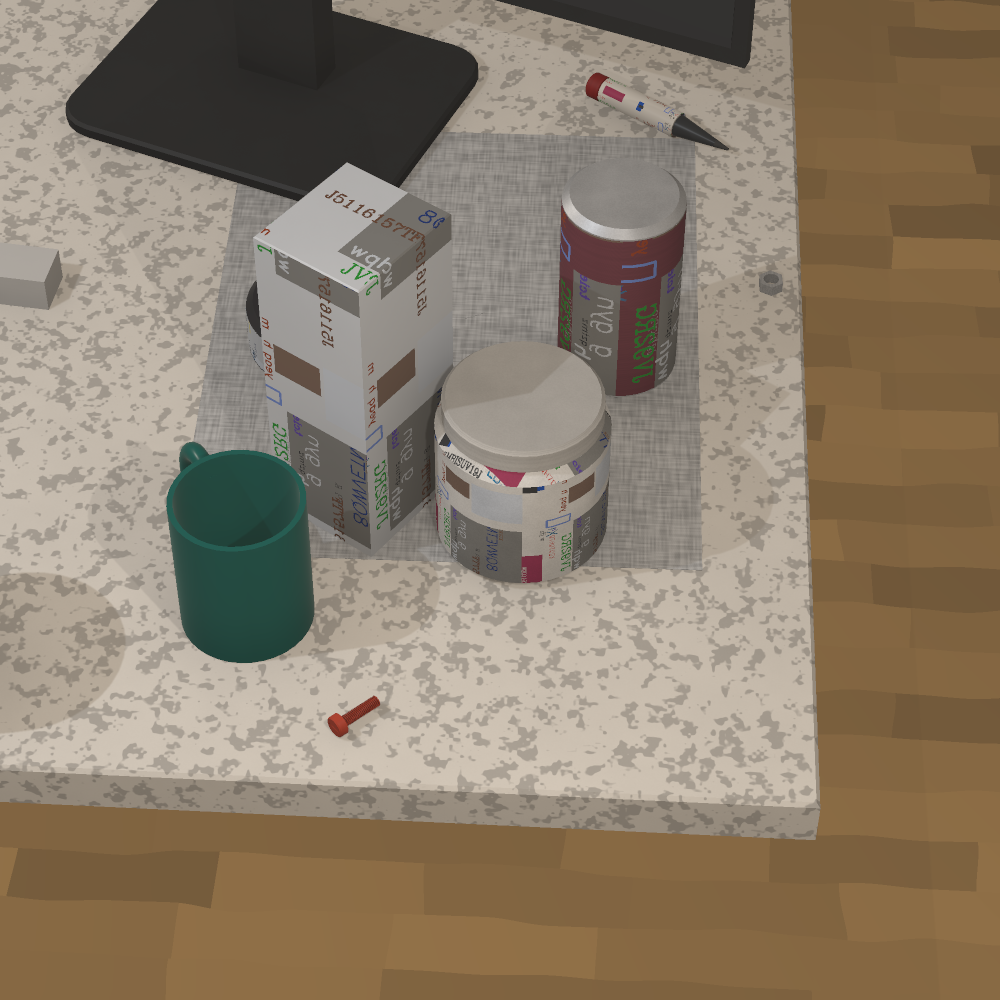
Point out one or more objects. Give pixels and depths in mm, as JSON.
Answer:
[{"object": "jar", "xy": [522, 462], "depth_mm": 1271}, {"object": "nut", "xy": [770, 279], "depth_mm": 1497}]

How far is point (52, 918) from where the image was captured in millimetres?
1998

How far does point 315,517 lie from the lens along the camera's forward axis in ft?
4.46

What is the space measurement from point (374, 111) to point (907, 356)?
0.97 metres

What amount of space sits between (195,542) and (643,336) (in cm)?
29.2

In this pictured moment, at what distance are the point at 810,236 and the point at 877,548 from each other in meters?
0.41

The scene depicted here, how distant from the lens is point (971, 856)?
80.38 inches

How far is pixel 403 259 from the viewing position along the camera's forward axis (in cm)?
123.6

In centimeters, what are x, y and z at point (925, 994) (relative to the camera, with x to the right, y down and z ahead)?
(32.1, 37.3, 195.5)

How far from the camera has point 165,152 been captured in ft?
5.13

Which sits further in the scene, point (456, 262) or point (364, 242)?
point (456, 262)

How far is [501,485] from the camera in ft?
4.20

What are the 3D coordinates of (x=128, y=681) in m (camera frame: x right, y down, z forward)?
(-0.185, 0.091, 1.293)

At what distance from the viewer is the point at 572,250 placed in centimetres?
136.8

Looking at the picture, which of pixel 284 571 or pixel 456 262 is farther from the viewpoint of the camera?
pixel 456 262

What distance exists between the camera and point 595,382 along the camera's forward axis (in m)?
1.30

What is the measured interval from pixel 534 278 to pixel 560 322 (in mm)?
86

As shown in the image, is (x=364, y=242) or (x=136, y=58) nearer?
(x=364, y=242)
